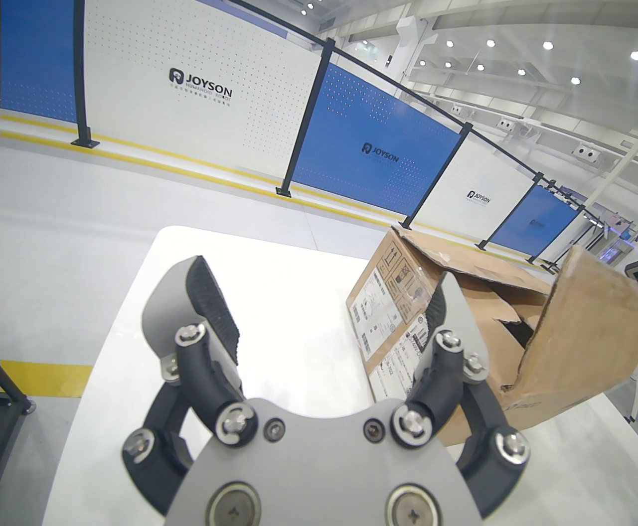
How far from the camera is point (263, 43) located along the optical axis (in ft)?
4.918

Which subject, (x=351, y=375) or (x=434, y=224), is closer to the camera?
(x=351, y=375)

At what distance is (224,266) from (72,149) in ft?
6.584

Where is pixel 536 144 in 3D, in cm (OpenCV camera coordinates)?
(559.6, -315.8, 596.3)

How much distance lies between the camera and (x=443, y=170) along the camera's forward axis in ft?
7.828

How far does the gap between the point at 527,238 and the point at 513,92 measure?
5.737 m

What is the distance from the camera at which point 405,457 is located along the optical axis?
0.202ft

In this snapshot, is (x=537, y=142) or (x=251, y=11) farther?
(x=537, y=142)

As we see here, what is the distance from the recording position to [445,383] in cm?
7.8

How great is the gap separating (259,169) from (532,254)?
435.5 cm

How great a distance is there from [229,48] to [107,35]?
725mm

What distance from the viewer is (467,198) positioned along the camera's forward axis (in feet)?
8.879

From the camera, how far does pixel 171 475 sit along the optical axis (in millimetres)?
66

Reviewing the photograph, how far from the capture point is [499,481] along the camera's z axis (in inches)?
2.43

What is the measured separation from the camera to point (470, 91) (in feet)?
21.890

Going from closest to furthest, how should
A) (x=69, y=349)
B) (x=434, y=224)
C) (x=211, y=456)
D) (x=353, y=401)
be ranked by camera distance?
(x=211, y=456) → (x=353, y=401) → (x=69, y=349) → (x=434, y=224)

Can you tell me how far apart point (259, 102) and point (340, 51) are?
674 mm

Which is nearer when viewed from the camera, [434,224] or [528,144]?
[434,224]

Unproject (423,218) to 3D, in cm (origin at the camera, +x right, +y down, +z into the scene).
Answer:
(114.3, -52.1, 278.5)

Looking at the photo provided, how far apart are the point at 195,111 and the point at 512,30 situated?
8.171m

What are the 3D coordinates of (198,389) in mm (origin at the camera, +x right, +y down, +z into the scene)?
(-41, 41, 74)

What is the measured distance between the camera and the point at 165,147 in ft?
5.905

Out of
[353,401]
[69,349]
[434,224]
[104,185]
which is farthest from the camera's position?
[434,224]
